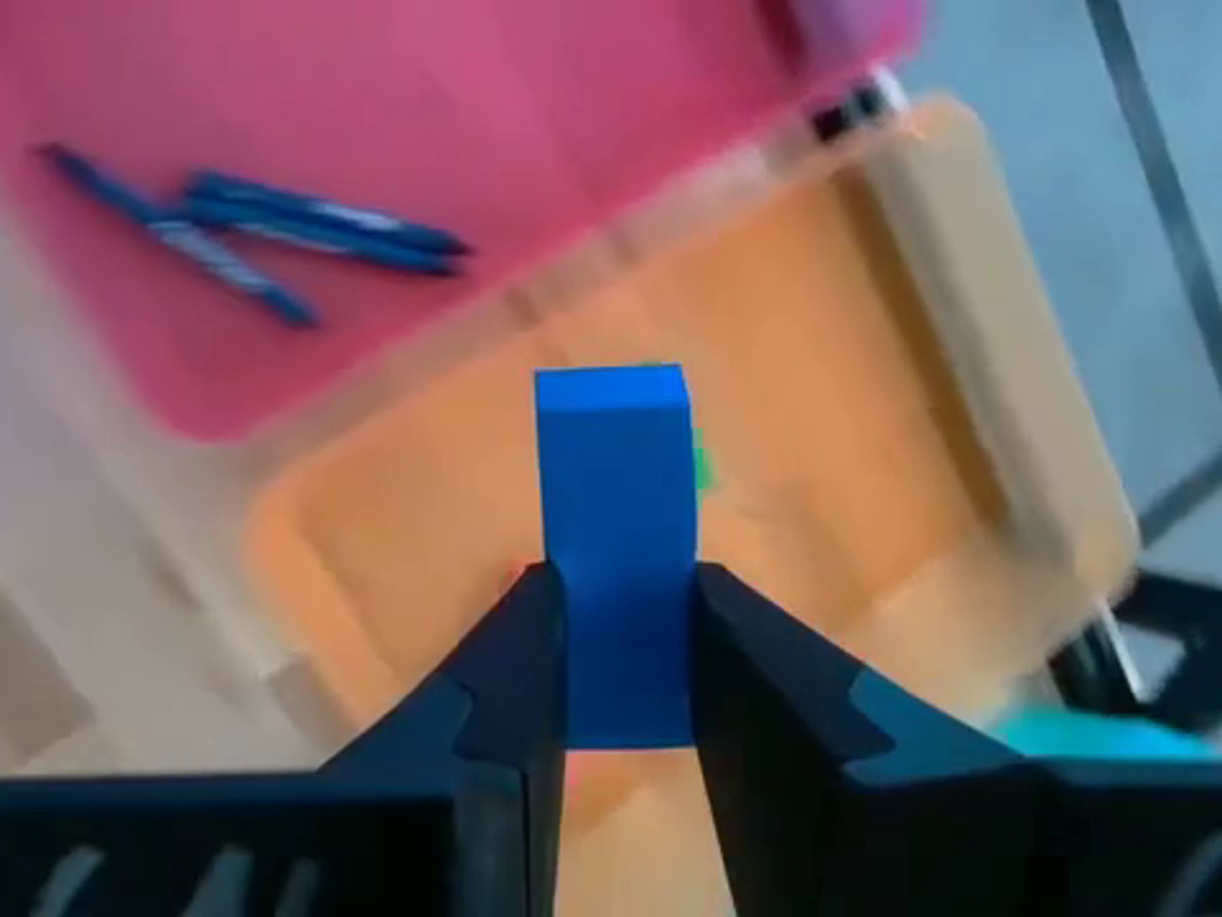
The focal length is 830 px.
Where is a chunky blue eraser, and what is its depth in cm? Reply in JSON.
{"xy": [609, 411], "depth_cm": 9.9}
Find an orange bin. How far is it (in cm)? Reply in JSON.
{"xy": [915, 510], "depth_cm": 34.5}
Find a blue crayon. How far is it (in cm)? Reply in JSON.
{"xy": [164, 225], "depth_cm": 24.5}
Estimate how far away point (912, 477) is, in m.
0.34
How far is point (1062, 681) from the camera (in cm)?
37.1
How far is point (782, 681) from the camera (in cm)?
7.3
